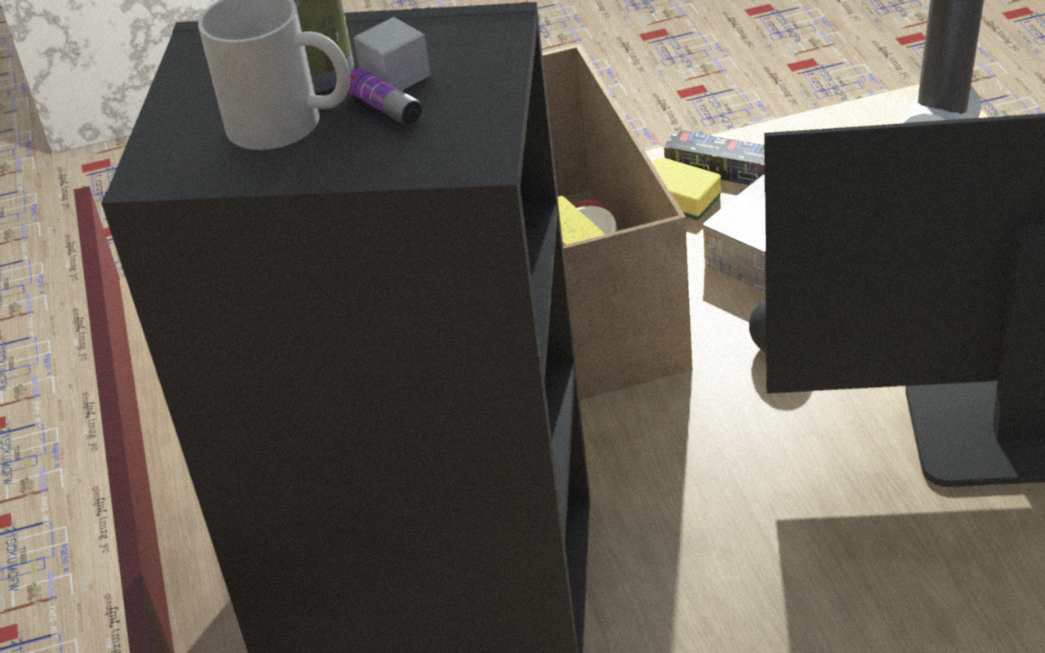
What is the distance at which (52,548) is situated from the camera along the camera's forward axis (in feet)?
9.234

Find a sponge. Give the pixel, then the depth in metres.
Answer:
[690, 186], 2.157 metres

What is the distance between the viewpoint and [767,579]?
1.704 m

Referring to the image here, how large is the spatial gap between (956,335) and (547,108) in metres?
0.536

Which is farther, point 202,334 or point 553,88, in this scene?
point 553,88

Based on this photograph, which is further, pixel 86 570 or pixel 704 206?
pixel 86 570

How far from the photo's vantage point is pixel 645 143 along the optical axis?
352.1cm

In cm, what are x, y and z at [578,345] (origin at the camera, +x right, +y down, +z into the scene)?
(6.2, 2.1, 187.7)

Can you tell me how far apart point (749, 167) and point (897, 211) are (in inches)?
21.95

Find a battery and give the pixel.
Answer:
(384, 97)

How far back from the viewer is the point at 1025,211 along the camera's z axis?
5.364 feet

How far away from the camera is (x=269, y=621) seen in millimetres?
1572

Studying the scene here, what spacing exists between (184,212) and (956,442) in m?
0.920

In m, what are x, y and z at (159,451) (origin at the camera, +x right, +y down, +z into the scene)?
(-0.413, 0.143, 1.934)

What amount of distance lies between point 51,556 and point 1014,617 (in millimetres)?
1710

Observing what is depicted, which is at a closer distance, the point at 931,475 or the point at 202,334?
the point at 202,334

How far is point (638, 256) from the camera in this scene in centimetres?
182.1

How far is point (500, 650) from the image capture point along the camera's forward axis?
157.9 centimetres

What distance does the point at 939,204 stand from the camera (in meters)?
1.633
